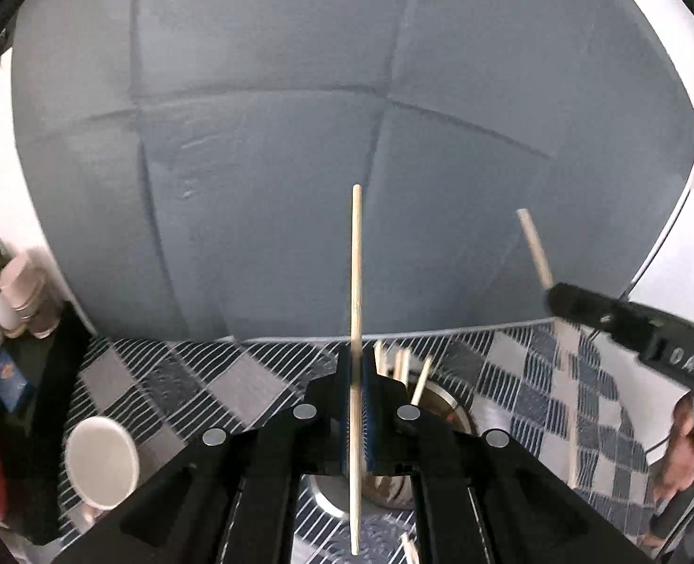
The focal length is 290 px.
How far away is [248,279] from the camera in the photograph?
11.92 inches

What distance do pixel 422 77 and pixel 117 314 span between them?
442 millimetres

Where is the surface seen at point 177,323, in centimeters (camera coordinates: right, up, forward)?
(-22.4, -5.4, 33.2)

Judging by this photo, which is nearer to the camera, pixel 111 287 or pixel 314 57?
pixel 314 57

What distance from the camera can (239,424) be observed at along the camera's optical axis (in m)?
0.296

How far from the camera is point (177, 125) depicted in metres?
0.175

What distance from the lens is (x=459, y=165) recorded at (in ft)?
0.788

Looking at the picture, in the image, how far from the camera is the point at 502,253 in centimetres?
33.6

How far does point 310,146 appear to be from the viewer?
211 millimetres

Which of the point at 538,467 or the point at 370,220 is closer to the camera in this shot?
the point at 538,467

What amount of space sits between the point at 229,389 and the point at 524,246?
427 mm

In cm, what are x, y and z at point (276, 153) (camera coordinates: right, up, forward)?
(-5.6, 10.2, 21.1)

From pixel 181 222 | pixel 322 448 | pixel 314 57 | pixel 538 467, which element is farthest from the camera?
pixel 181 222

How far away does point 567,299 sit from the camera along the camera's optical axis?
12.6 cm

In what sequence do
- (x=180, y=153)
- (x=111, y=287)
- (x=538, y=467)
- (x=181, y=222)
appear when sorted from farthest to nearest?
(x=111, y=287), (x=181, y=222), (x=180, y=153), (x=538, y=467)

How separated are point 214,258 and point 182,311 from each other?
0.334 feet

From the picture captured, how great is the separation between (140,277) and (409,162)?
12.21 inches

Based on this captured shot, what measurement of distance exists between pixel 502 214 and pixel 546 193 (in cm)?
6.9

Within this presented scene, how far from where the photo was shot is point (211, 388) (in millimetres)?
319

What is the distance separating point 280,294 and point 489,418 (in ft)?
1.111

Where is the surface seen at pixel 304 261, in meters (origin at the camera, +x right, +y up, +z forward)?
(-0.044, 0.021, 0.297)

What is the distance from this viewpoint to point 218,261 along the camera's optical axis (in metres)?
0.278

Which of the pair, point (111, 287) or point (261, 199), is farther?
point (111, 287)
